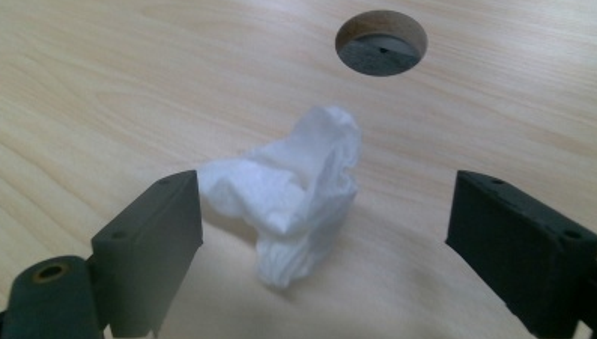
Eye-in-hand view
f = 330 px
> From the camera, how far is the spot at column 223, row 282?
135 millimeters
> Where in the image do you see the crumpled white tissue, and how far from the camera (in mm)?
column 296, row 193, 114 millimeters
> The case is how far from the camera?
Not in this picture
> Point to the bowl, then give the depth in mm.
Not found
